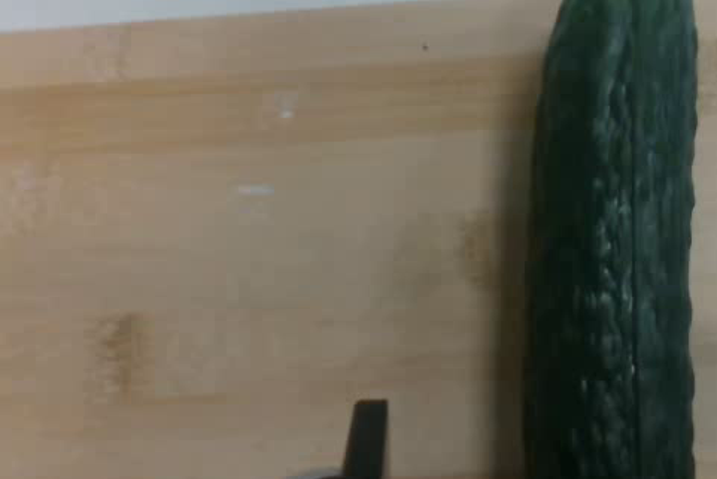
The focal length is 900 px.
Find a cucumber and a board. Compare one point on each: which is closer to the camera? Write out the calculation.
Cucumber: at (608, 366), depth: about 19.6 cm
Board: at (243, 224), depth: about 24.4 cm
Depths: 19.6 < 24.4
Closer to the camera: cucumber
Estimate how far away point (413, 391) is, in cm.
23.1
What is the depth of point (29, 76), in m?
0.262
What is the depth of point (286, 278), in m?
0.240
